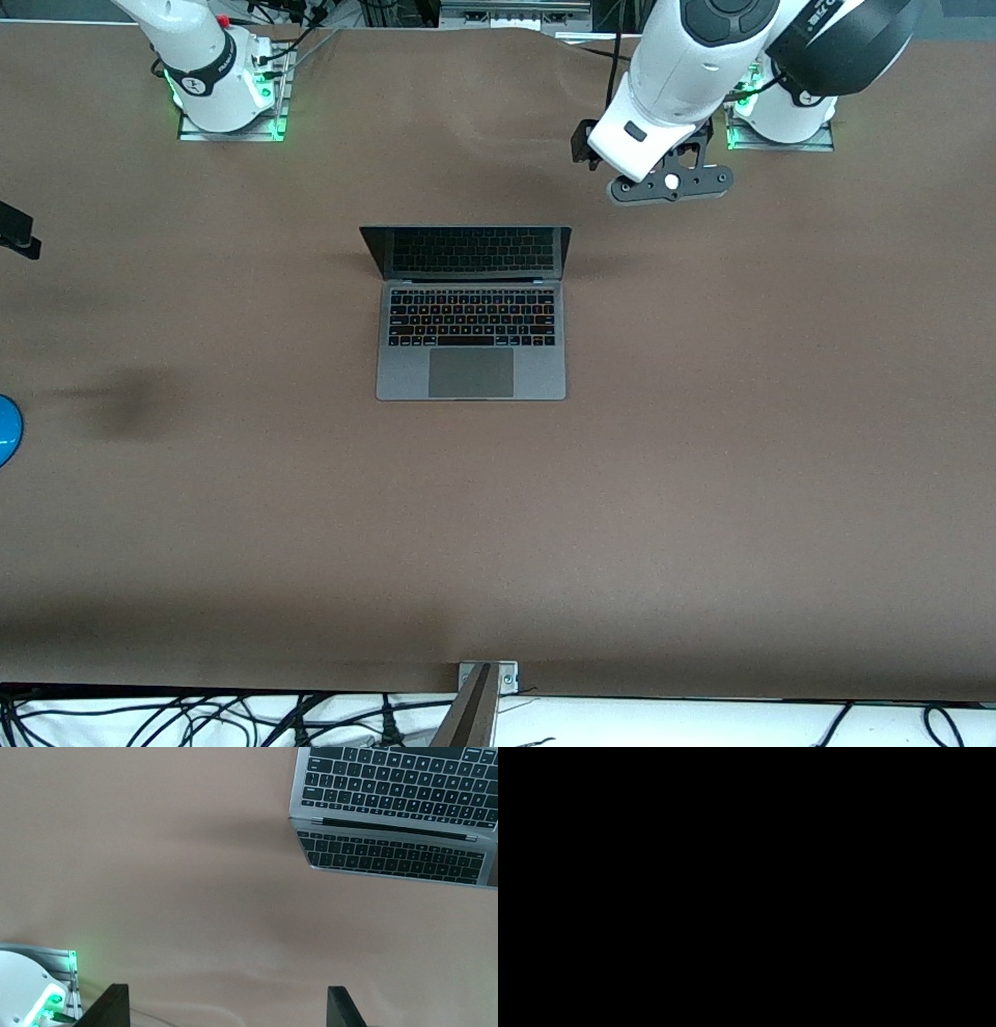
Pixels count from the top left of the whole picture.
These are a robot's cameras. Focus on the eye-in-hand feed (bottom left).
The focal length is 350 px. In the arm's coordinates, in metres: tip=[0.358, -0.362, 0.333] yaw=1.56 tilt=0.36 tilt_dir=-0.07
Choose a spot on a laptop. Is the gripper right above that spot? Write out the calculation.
Laptop: pixel (407, 779)
Going straight down, the gripper lands at: (247, 802)
Offset right in the picture ≈ 0.211 m
Offset up in the picture ≈ 0.028 m
Picture right, in the arm's axes = (cos(yaw), sin(yaw)) = (cos(1.56), sin(1.56)) = (0.011, 1.000)
Picture up, in the arm's axes = (-sin(yaw), cos(yaw)) = (-1.000, 0.011)
Move = offset right × picture right + offset up × picture up = 0.211 × (0.011, 1.000) + 0.028 × (-1.000, 0.011) = (-0.026, 0.211) m
Goal = tip + move = (0.358, -0.362) + (-0.026, 0.211) = (0.332, -0.151) m
Length of the move = √((-0.026)² + 0.211²) = 0.213 m
Lined up (within 0.02 m)? 0.213 ≥ 0.02, so no
